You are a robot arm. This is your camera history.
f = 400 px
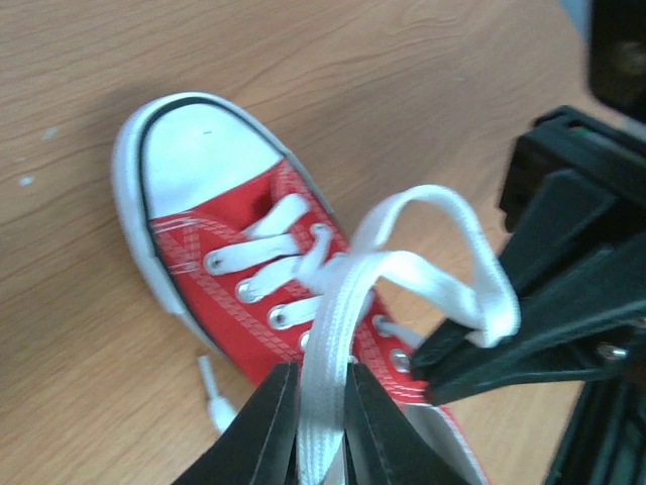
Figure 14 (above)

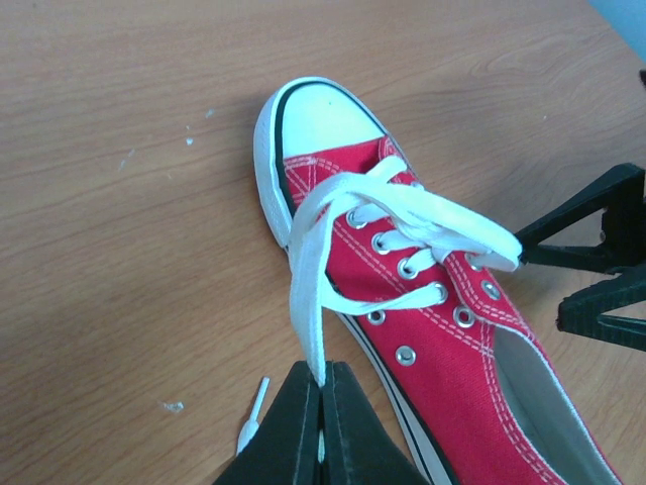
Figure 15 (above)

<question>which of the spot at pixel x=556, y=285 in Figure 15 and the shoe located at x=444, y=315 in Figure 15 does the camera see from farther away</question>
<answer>spot at pixel x=556, y=285 in Figure 15</answer>
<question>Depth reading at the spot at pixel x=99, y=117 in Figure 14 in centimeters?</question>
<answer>18.6</answer>
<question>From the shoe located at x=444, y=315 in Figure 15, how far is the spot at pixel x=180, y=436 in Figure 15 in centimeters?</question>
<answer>12.0</answer>
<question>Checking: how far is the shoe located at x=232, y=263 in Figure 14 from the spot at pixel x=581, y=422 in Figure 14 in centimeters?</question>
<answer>31.2</answer>
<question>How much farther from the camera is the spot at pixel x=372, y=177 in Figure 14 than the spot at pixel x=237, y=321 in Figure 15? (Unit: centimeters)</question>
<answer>7.1</answer>
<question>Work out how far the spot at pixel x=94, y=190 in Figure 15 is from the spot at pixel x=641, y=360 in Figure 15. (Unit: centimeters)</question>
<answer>36.0</answer>
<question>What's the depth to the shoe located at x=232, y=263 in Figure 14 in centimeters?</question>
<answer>15.0</answer>
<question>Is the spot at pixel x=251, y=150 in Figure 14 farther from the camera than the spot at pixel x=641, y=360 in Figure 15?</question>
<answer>No.</answer>
